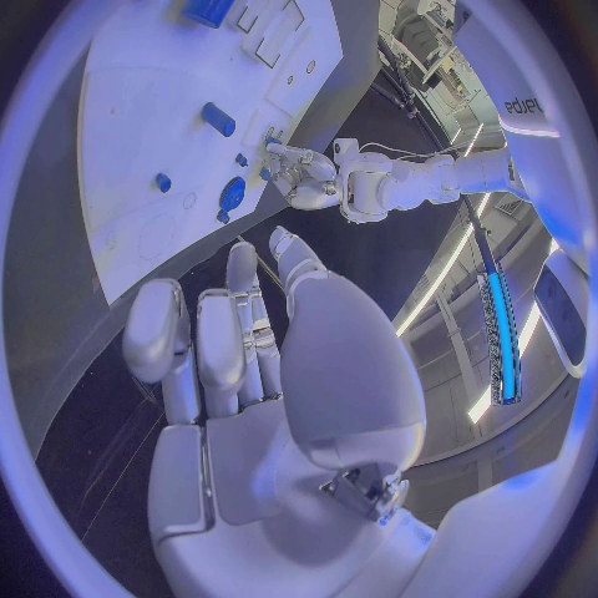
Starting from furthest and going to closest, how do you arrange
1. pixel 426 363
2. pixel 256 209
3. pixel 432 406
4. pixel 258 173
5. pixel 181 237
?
pixel 426 363 > pixel 432 406 > pixel 256 209 > pixel 258 173 > pixel 181 237

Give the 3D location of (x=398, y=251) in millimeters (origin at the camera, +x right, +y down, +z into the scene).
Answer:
(744, -275, 1050)

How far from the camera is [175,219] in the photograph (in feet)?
0.642

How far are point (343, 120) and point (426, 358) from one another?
290.6 centimetres

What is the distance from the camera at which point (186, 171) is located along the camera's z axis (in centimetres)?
14.8

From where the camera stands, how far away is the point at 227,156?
0.680ft

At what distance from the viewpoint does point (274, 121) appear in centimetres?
22.9

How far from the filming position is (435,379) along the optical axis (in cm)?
194.5

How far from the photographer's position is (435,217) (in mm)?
931

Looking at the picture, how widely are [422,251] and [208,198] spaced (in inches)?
53.64

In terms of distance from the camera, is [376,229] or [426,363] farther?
[426,363]

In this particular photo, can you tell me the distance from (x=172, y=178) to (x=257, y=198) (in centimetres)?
30.9

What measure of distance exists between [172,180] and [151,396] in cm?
72.9

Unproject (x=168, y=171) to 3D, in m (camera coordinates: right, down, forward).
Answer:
(-0.129, -0.105, 0.125)

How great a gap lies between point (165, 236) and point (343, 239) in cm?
106.0

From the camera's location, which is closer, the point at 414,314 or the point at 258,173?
the point at 258,173

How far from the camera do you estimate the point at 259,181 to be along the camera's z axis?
36.0 centimetres

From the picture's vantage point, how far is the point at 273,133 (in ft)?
0.824

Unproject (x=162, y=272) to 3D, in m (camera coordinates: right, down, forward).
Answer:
(-0.229, -0.037, 0.239)

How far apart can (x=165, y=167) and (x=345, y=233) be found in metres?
1.093

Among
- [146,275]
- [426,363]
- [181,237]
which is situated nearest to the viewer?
[146,275]

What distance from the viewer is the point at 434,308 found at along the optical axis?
7.360 feet
